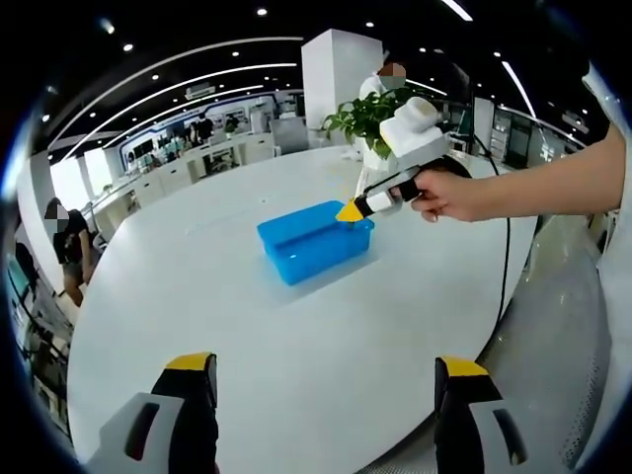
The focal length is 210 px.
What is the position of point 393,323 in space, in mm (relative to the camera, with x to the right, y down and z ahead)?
(85, 86, 248)

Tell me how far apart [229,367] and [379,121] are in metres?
0.694

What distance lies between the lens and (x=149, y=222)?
57.2 cm

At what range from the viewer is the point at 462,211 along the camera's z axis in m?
0.209

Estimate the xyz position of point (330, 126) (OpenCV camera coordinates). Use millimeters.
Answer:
(10, -462, 644)

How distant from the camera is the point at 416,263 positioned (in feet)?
1.087

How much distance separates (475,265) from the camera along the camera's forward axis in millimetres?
315

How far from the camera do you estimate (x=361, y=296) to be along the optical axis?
0.936 ft

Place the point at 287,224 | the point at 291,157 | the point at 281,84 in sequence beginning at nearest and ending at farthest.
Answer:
the point at 287,224
the point at 291,157
the point at 281,84

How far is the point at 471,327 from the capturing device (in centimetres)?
22.4

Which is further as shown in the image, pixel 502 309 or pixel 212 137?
pixel 212 137

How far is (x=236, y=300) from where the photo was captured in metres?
0.289

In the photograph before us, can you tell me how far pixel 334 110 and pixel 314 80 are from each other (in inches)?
29.83

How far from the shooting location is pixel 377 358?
0.213 meters

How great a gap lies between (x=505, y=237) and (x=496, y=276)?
17.8cm

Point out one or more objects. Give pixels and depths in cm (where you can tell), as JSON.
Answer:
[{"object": "potted plant", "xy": [370, 114], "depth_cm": 55.7}, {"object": "container", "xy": [314, 240]}]

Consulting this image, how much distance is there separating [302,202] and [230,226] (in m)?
0.195

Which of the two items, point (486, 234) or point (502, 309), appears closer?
point (502, 309)
